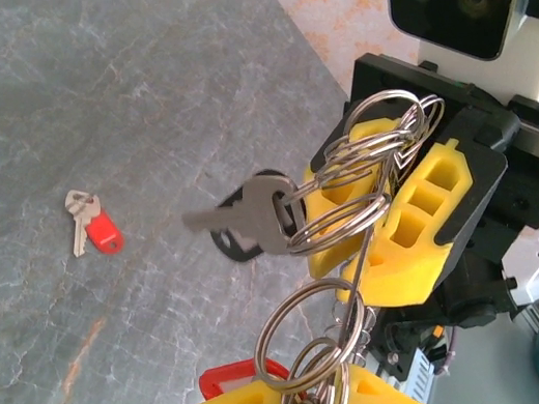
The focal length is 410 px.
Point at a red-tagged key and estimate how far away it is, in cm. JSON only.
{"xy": [102, 230], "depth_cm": 31.3}
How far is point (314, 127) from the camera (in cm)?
57.0
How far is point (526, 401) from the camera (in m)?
0.703
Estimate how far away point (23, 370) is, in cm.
25.2
